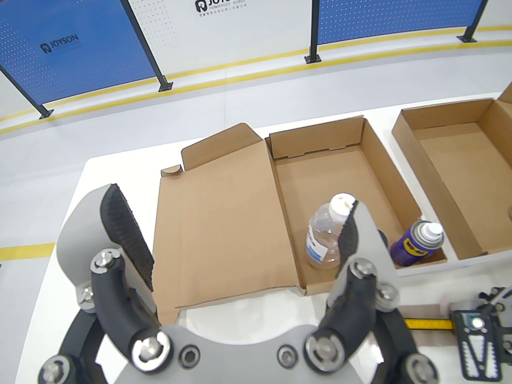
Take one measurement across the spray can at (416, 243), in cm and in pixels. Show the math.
Physical size ≈ 4.5 cm
Endpoints: (406, 230), (427, 256)
Apparent size = √((427 − 406)² + (256 − 230)²) = 33 px
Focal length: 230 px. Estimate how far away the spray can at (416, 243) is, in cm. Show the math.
Depth = focal length × physical size / apparent size = 230 × 4.5 / 33 = 31.4 cm
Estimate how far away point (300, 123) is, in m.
0.59
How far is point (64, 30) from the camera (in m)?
1.86
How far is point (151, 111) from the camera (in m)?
2.15
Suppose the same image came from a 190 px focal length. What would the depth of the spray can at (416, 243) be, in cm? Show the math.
Depth = focal length × physical size / apparent size = 190 × 4.5 / 33 = 25.9 cm
